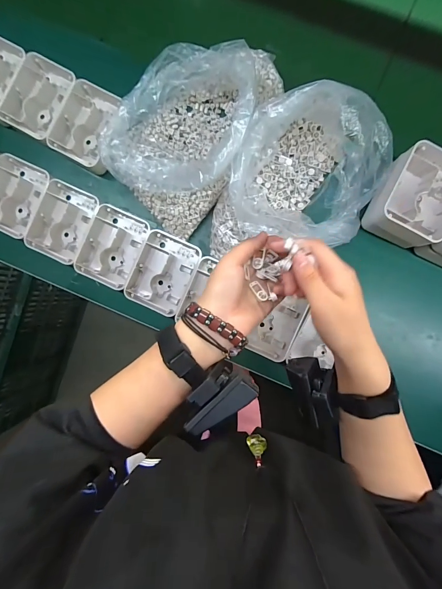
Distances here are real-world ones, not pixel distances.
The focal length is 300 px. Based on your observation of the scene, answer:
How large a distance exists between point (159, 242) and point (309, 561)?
1.522 feet

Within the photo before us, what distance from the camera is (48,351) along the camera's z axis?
3.802 ft

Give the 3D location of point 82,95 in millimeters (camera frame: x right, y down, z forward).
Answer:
(-238, -341, 506)

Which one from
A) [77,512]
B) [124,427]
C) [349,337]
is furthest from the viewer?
[124,427]

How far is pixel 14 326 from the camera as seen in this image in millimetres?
906

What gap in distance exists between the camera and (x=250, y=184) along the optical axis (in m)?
0.485

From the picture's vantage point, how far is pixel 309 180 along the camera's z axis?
50.4cm

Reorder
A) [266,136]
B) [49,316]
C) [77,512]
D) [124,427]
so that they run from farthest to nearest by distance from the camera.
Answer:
[49,316], [266,136], [124,427], [77,512]

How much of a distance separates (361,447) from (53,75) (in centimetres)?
73.3

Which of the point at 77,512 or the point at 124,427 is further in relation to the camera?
the point at 124,427

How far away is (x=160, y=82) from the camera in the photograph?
471 millimetres

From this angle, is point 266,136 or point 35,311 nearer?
point 266,136

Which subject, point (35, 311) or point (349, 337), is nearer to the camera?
point (349, 337)

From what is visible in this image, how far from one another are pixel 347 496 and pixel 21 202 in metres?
0.634

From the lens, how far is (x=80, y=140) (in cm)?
51.1

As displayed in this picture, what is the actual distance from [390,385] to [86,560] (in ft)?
0.829

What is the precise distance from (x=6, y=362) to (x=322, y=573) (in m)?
1.038

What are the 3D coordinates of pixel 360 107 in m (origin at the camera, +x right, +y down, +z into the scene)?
(0.201, -0.269, 0.425)

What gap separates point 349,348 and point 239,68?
395 mm

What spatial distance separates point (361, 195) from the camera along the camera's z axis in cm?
47.7

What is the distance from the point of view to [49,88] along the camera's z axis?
51.6 centimetres

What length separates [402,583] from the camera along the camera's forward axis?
187 millimetres

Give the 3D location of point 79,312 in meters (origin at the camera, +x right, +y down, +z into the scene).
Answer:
(-0.615, 0.080, 1.282)
